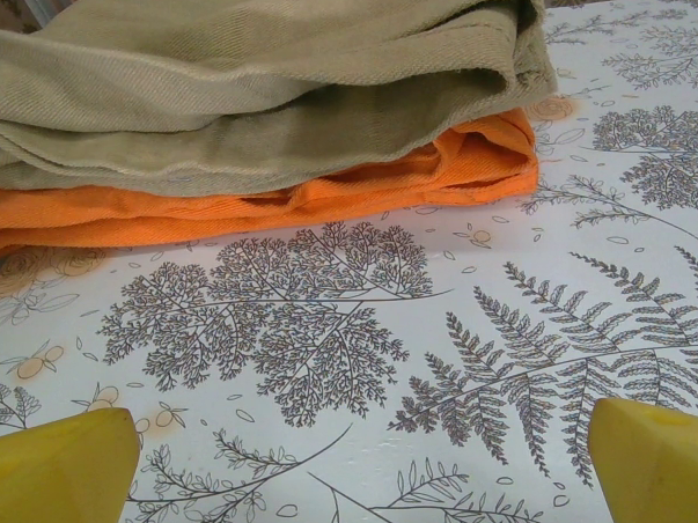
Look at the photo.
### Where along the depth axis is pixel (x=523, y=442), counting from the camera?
15.1 cm

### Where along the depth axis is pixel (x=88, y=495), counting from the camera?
8.0 cm

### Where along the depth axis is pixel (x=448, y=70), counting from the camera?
13.5 cm

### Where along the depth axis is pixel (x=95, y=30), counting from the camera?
25.7 cm

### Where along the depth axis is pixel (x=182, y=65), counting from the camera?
15.6 cm

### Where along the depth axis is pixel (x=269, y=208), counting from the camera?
21.6 cm

